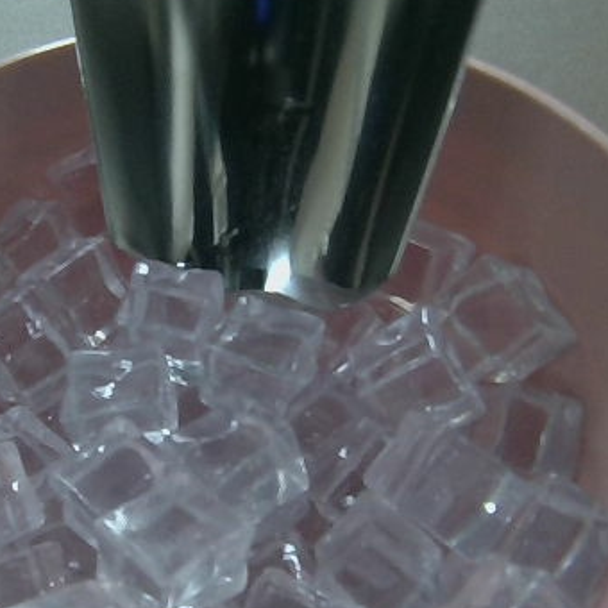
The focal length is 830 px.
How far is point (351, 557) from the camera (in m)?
0.18
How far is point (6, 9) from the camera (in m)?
0.40
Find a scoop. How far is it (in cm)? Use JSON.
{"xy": [270, 118], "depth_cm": 11.7}
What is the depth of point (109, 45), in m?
0.11
